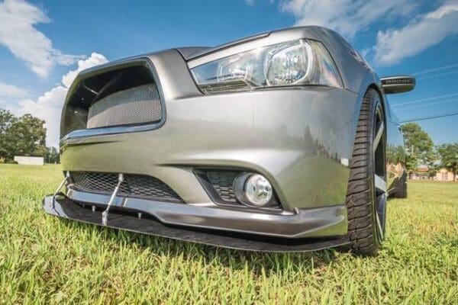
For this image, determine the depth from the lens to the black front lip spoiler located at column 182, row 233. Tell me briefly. Roughly 1.86 m from the viewpoint.
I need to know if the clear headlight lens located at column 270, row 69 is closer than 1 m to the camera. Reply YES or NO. NO
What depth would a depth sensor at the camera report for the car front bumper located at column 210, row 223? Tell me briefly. Roughly 1.79 m.
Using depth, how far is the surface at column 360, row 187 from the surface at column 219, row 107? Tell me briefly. Roughly 0.76 m in a straight line.
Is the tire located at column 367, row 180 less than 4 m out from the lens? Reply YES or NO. YES
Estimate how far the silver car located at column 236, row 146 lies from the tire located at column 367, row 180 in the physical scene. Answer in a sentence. It comes to 0.68 m.
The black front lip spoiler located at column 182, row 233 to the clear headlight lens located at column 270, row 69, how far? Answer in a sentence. The distance is about 0.78 m.
